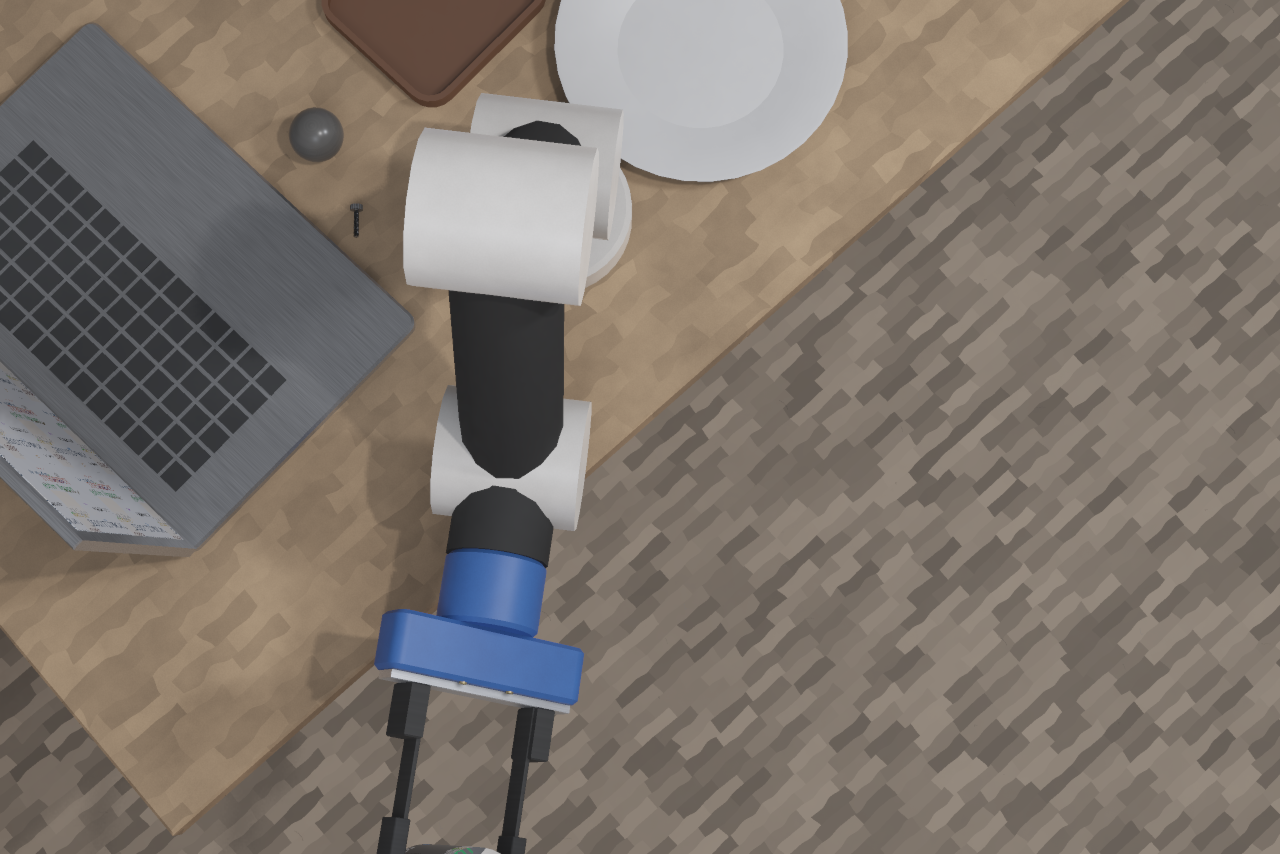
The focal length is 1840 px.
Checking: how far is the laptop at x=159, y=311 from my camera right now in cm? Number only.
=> 133
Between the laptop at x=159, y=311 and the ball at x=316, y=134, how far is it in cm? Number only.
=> 17
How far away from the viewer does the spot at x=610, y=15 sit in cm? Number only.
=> 137
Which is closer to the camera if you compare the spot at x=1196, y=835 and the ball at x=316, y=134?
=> ball at x=316, y=134
